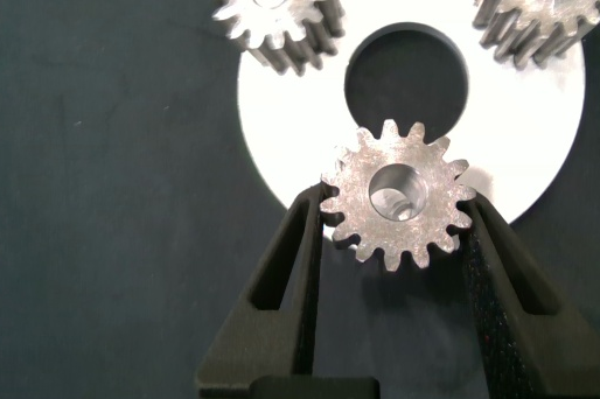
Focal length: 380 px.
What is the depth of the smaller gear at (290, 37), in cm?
14.0
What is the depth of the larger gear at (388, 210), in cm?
10.7
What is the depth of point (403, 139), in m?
0.11
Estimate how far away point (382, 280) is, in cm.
16.4
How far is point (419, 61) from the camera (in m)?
0.16
